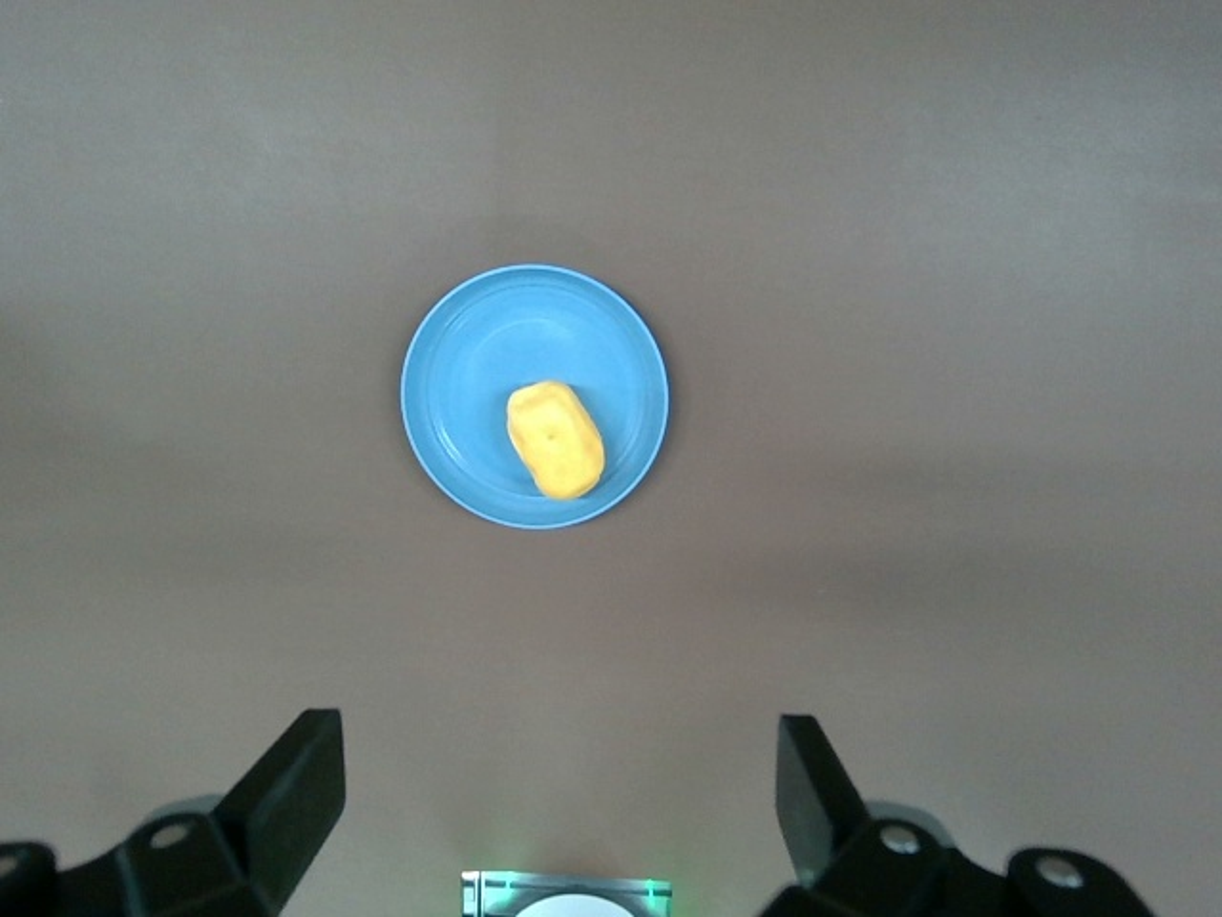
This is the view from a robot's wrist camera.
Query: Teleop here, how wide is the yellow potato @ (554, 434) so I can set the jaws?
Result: 0.058 m, roughly.
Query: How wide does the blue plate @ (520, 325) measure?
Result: Something like 0.198 m.
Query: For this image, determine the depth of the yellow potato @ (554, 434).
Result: 0.529 m, roughly.
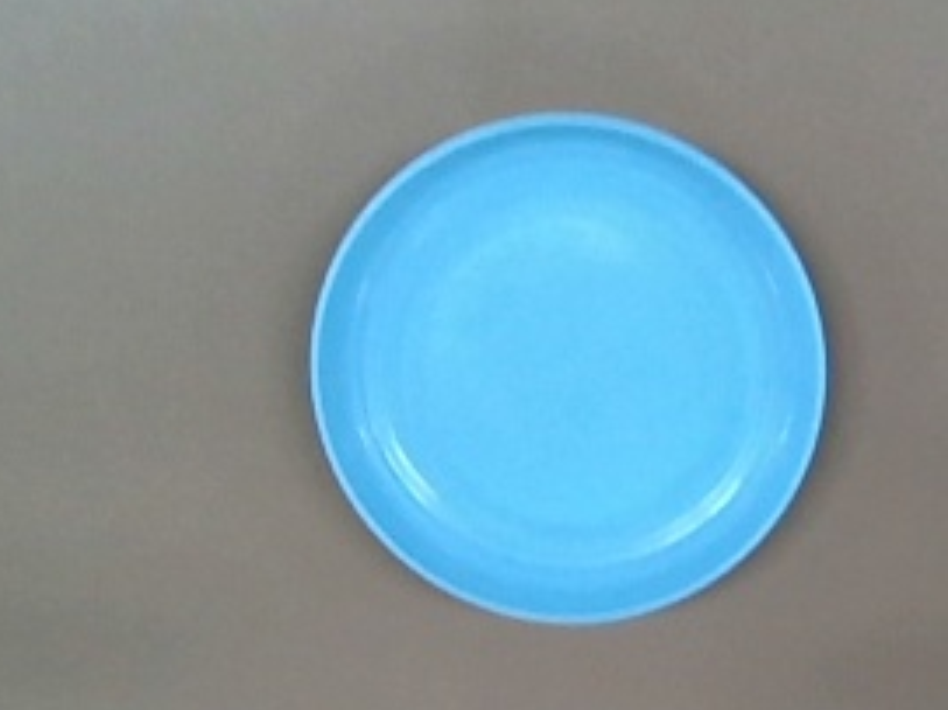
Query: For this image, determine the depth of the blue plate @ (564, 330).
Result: 0.537 m, roughly.
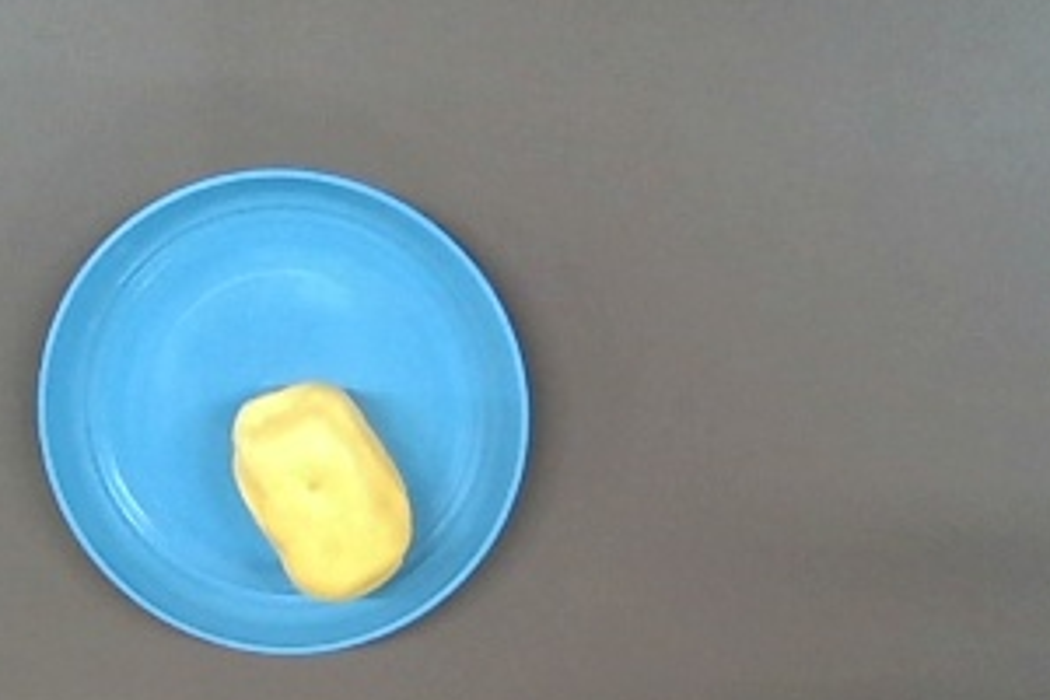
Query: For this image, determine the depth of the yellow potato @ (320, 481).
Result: 0.529 m, roughly.
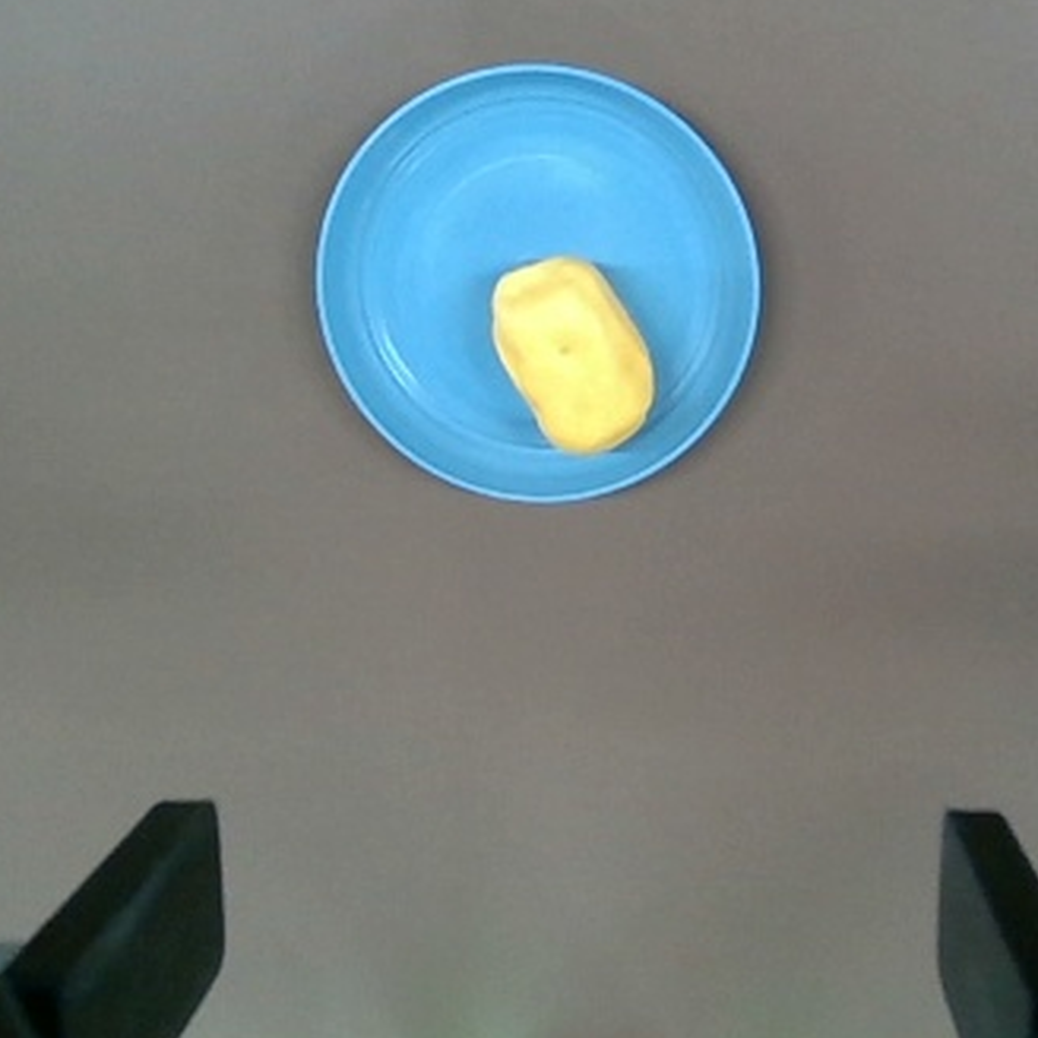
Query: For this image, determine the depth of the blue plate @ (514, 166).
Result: 0.555 m, roughly.
